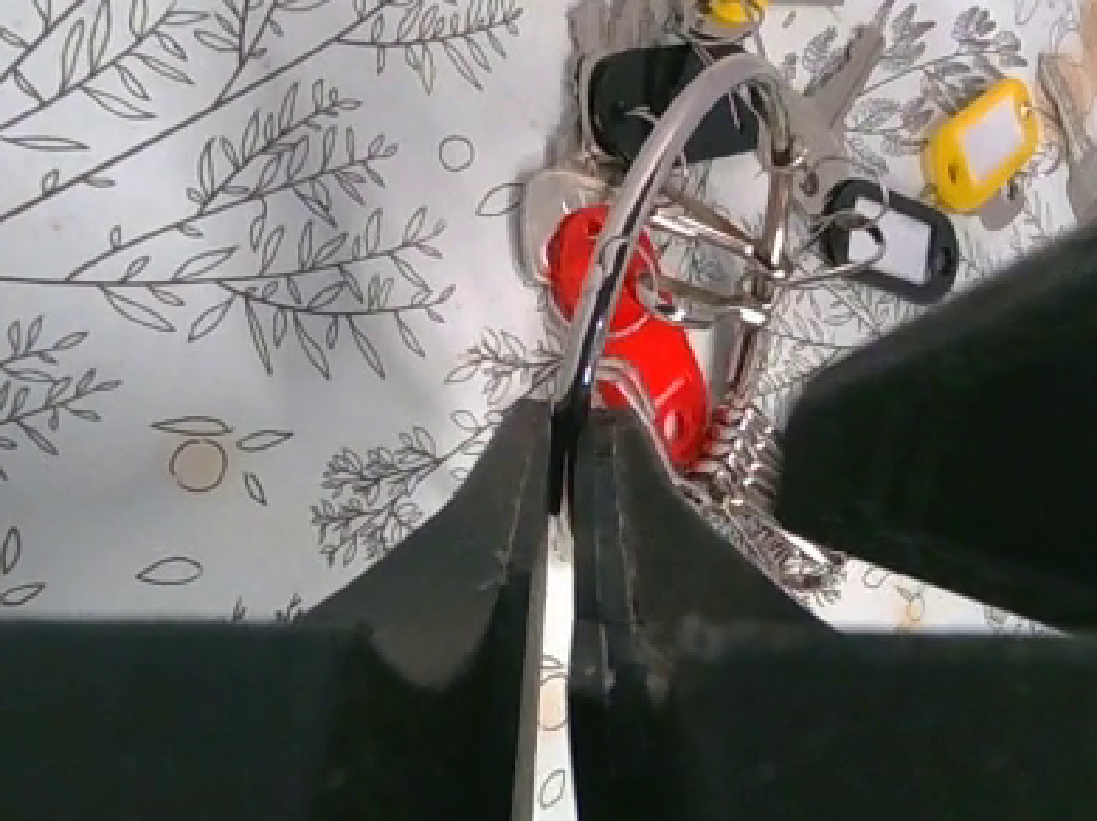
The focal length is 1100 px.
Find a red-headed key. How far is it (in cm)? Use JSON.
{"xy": [653, 350], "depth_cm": 19.2}
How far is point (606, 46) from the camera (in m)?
0.20
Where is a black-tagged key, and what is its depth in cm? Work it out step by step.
Position in the image: (915, 268)
Edges: (872, 286), (909, 197)
Size in the image = √((909 - 872)² + (286 - 197)²) = 96 px
Actual size ≈ 2.1 cm
Distance from the camera = focal length · actual size / size in the image = 1100 · 2.1 / 96 = 24.1 cm
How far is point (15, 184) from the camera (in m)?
0.13
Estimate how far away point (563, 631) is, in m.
0.18
